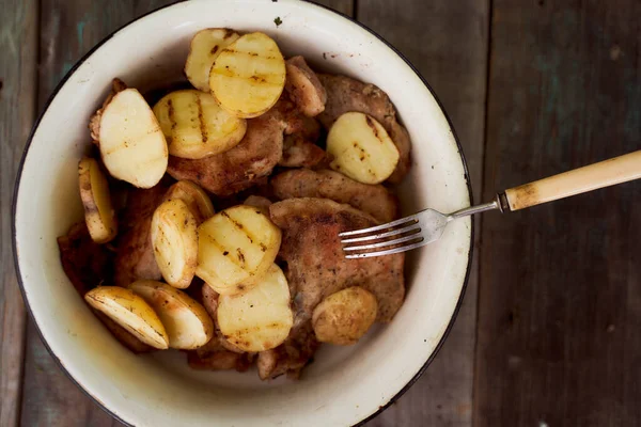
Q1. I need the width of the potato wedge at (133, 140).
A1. about 0.039 meters

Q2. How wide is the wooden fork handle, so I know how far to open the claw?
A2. about 0.014 meters

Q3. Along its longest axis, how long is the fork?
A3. about 0.186 meters

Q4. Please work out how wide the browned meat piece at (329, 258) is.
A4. about 0.084 meters

